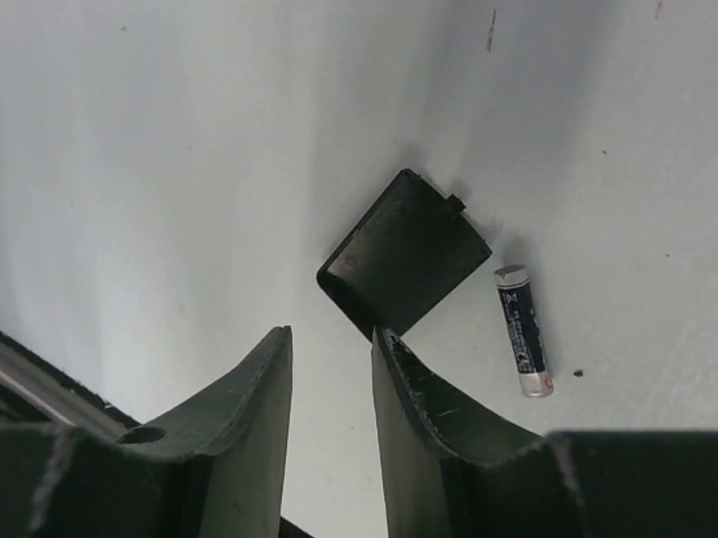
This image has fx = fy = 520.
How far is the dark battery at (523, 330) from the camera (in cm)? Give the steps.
Actual size ≈ 4.4 cm
Endpoints: (509, 266), (539, 396)
Apparent size = √((539 - 509)² + (396 - 266)²) = 133 px
Distance from the camera = focal length · actual size / apparent size = 520 · 4.4 / 133 = 17.2 cm
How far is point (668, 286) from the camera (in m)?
0.143
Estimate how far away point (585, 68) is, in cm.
13.6
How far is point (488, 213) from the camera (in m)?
0.162
